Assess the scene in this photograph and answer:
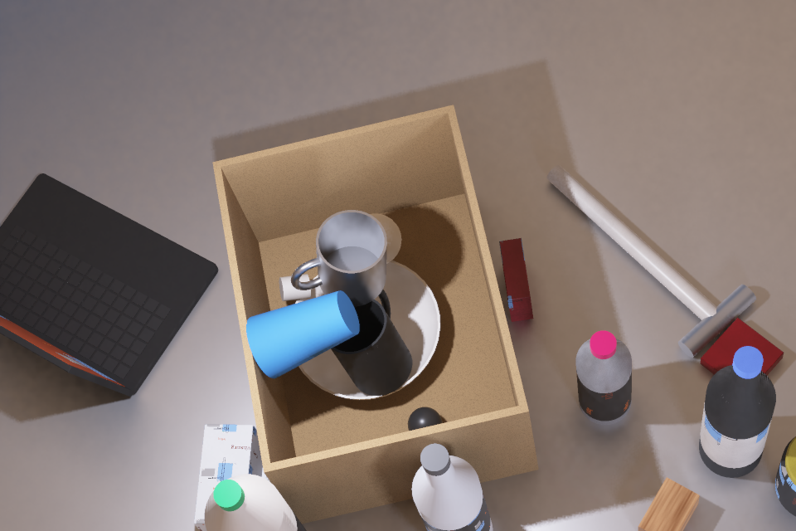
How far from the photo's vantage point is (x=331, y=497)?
186.4 cm

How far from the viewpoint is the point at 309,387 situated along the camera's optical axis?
200.6 centimetres

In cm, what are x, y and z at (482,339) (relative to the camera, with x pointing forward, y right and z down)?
(200.1, 10.7, 9.4)

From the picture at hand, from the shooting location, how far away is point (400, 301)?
2026 mm

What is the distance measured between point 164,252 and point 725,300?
73.7 centimetres

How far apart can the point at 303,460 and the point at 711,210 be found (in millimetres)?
657

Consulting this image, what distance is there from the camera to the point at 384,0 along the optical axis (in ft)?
7.333

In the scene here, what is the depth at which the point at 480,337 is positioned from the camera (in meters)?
2.003

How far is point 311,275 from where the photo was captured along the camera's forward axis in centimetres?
207.0

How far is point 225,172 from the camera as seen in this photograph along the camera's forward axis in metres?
1.917

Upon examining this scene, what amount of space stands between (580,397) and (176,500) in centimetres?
52.0

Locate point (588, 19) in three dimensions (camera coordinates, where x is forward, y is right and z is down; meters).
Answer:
(2.178, 0.263, -0.340)

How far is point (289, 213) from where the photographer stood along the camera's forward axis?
204.5 cm

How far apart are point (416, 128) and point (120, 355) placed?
0.496 meters

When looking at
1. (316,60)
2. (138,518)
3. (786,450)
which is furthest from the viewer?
(316,60)

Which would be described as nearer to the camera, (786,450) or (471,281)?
(786,450)

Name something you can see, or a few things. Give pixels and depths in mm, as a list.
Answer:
- box (516, 280): 1954 mm
- cylinder (290, 291): 1974 mm

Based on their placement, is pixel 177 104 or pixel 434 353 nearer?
pixel 434 353
